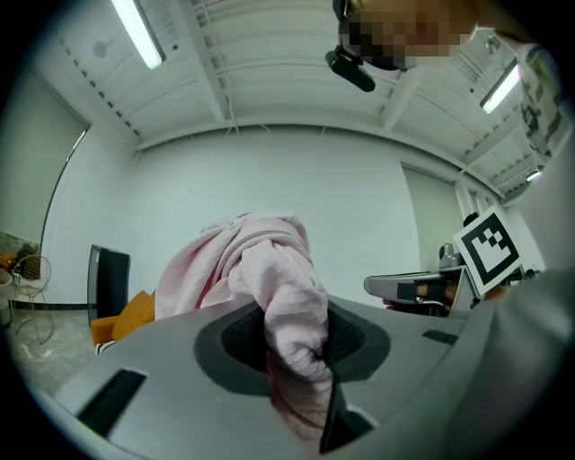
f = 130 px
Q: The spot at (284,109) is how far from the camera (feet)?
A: The scene depth at the spot at (284,109) is 4.3ft.
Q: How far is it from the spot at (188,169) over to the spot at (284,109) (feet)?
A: distance from the spot at (188,169) to the spot at (284,109) is roughly 4.4ft
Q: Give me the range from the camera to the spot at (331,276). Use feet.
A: The spot at (331,276) is at a depth of 3.3ft.
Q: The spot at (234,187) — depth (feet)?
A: In this image, the depth of the spot at (234,187) is roughly 4.1ft.
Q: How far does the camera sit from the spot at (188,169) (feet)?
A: The range from the camera to the spot at (188,169) is 4.3ft.
